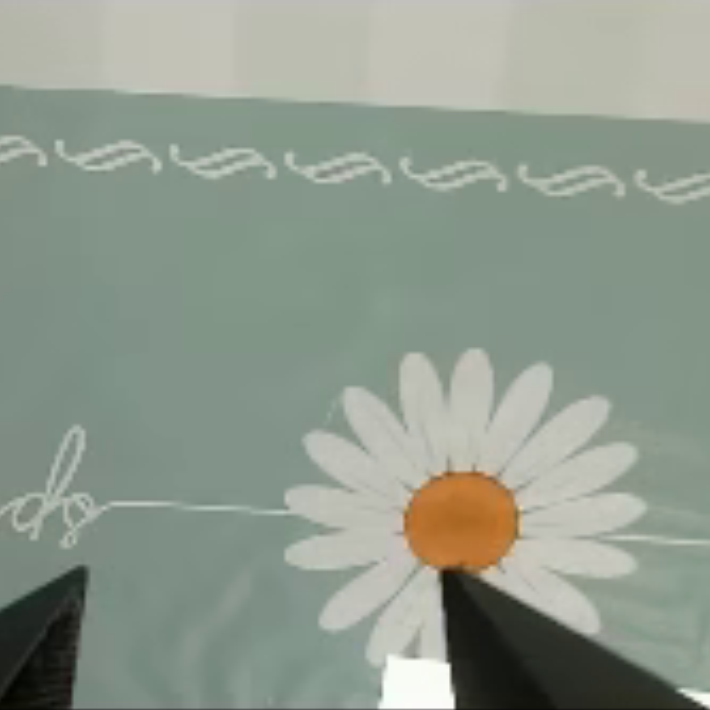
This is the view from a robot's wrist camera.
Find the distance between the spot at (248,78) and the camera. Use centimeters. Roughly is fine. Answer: From the viewpoint of this photo, the spot at (248,78) is 30 centimeters away.
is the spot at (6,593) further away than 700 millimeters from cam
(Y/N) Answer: N
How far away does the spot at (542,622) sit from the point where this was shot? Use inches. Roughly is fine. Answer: In this image, the depth of the spot at (542,622) is roughly 7 inches.
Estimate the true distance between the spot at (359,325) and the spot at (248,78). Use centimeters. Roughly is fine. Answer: The straight-line distance between the spot at (359,325) and the spot at (248,78) is 8 centimeters.
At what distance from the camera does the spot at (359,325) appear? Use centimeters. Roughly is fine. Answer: Seen from the camera, the spot at (359,325) lies at a depth of 32 centimeters.
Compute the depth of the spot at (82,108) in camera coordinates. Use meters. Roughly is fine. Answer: Looking through the camera, the spot at (82,108) is about 0.30 meters away.
